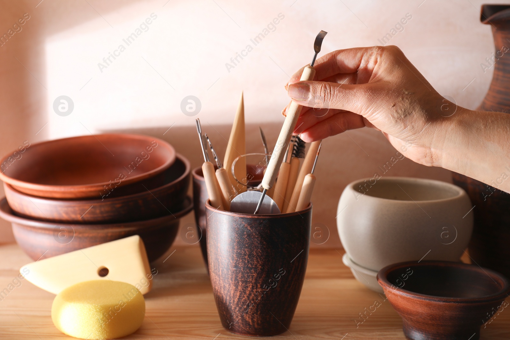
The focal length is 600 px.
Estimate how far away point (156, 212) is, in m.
0.592
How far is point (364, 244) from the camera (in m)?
0.568
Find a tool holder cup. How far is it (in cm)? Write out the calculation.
Location: (257, 267)
Opposite edges: (255, 335), (258, 214)
Size in pixels = √((258 - 255)² + (335 - 214)²) = 121 px
Real size ≈ 10.0 cm
Distance from the camera = focal length · real size / size in pixels = 600 · 10.0 / 121 = 49.6 cm
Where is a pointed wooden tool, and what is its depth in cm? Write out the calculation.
Location: (94, 266)
Opposite edges: (19, 271), (148, 260)
Size in pixels = √((148 - 19)² + (271 - 260)²) = 129 px
Real size ≈ 12.1 cm
Distance from the camera = focal length · real size / size in pixels = 600 · 12.1 / 129 = 56.3 cm
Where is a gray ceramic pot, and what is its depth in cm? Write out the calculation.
Location: (403, 221)
Opposite edges: (336, 222), (472, 219)
Size in pixels = √((472 - 336)² + (222 - 219)²) = 136 px
Real size ≈ 12.8 cm
Distance from the camera = focal length · real size / size in pixels = 600 · 12.8 / 136 = 56.5 cm
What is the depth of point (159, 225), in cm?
58.8
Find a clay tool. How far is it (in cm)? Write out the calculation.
Location: (287, 128)
Opposite edges: (257, 212), (323, 30)
Size in pixels = √((323 - 257)² + (212 - 30)²) = 194 px
Real size ≈ 15.5 cm
Distance from the camera = focal length · real size / size in pixels = 600 · 15.5 / 194 = 47.9 cm
